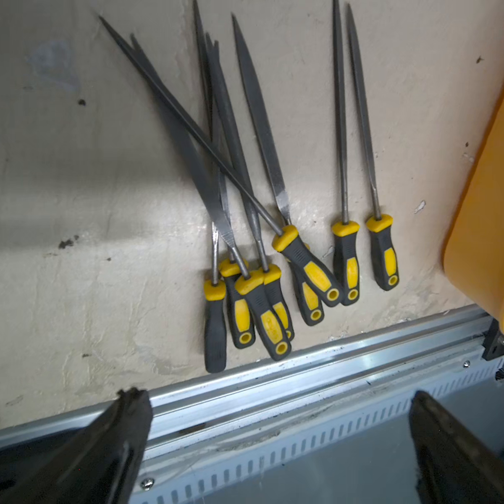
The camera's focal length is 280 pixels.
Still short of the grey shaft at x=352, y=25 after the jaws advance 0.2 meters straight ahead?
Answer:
No.
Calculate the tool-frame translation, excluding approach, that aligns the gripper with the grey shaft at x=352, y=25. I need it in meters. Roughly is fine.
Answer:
0.04 right, then 0.12 up
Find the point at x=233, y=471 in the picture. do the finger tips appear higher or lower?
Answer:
Higher.
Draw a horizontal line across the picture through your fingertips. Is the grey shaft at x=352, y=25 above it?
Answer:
Yes.
